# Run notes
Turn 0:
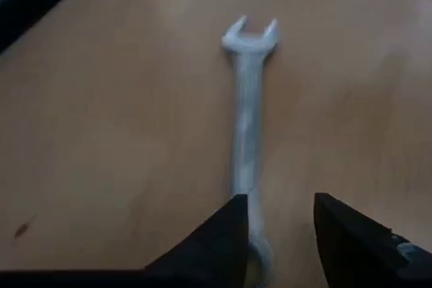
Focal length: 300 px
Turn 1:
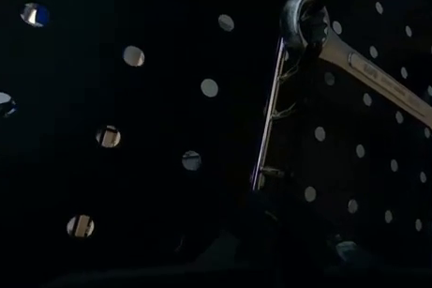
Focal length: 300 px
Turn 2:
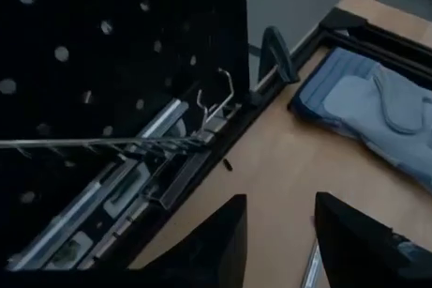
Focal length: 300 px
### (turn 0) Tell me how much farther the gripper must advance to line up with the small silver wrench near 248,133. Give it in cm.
3.4 centimetres

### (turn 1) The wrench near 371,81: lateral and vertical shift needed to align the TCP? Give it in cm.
5.0 centimetres right, 3.8 centimetres up

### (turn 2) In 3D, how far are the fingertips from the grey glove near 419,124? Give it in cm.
31.6 centimetres

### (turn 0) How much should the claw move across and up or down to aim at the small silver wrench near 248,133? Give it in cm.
1.1 centimetres left, 1.8 centimetres up

